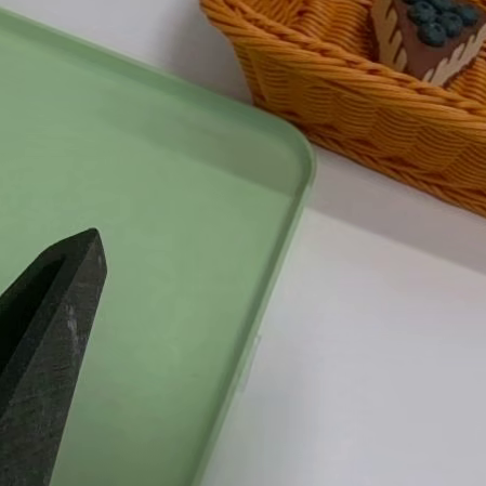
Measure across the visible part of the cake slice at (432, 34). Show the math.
True size ≈ 6.8 cm
Edges: (372, 8), (476, 53)
Size in the image = √((476 - 372)² + (53 - 8)²) = 113 px
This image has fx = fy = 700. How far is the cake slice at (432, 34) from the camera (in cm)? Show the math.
Depth = focal length · true size / size in the image = 700 · 6.8 / 113 = 42.1 cm
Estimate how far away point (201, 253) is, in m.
0.34
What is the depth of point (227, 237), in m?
0.35
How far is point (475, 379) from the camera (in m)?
0.35
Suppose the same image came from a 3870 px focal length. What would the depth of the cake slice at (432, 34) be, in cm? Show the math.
Depth = focal length · true size / size in the image = 3870 · 6.8 / 113 = 232.9 cm
